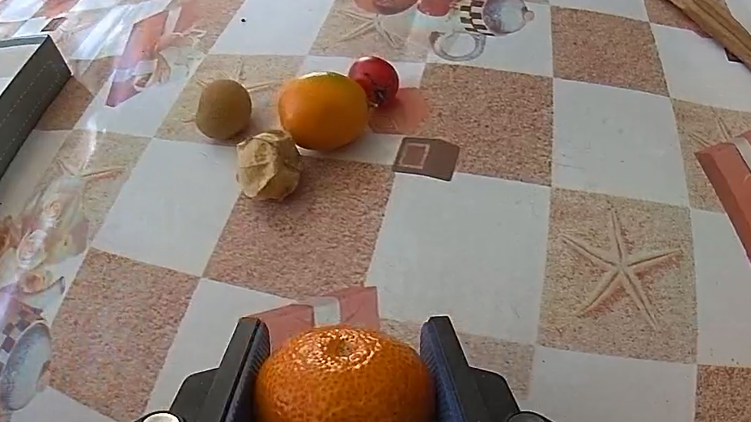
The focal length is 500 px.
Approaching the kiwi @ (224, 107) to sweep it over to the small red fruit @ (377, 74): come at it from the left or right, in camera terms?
Left
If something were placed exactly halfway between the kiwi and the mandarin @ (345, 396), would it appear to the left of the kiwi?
No
